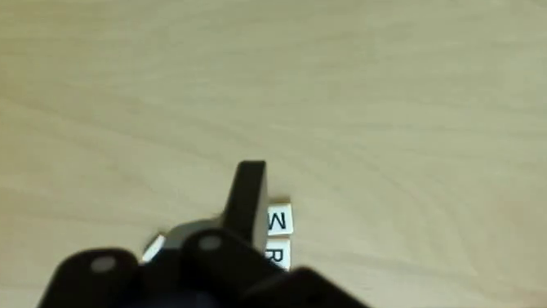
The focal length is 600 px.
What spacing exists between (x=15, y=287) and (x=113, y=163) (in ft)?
0.357

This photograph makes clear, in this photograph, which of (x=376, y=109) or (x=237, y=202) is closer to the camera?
(x=237, y=202)

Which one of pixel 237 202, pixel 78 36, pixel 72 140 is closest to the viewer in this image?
pixel 237 202

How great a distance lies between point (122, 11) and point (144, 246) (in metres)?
0.142

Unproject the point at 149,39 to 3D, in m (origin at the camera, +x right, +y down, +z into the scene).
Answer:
(-0.065, -0.061, 0.320)

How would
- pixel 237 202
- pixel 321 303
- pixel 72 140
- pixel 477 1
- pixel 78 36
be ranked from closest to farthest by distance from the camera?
pixel 321 303
pixel 237 202
pixel 477 1
pixel 78 36
pixel 72 140

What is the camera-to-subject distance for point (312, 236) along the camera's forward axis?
0.365m

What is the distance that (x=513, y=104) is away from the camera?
1.053 ft

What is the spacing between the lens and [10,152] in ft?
1.155

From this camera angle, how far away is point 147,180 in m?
0.355

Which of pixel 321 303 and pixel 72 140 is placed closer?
pixel 321 303

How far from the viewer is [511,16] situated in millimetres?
299

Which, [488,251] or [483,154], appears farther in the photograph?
[488,251]

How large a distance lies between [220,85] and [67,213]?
0.123 meters

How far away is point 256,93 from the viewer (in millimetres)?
329

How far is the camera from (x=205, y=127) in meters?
0.339

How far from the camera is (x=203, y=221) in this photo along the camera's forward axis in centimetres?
36.2

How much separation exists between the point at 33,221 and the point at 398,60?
23.3 cm

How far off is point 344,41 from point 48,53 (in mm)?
158

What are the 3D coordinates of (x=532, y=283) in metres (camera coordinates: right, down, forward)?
(0.162, 0.081, 0.371)

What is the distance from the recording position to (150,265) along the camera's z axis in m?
0.120

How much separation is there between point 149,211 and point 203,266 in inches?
10.19

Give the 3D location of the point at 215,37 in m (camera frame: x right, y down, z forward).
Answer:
(-0.031, -0.062, 0.317)
